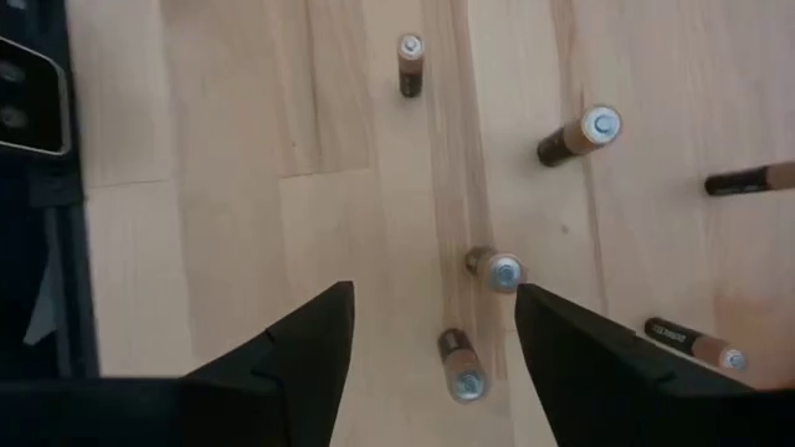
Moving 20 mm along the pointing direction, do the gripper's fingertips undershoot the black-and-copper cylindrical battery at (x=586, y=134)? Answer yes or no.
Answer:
yes
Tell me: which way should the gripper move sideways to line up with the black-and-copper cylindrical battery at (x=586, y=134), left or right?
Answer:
right
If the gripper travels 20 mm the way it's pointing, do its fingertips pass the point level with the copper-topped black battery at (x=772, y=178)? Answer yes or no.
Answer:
no
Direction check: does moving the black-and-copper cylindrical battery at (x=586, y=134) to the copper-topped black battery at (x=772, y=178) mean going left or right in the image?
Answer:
right
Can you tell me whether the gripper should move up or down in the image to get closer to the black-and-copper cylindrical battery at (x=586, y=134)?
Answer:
up
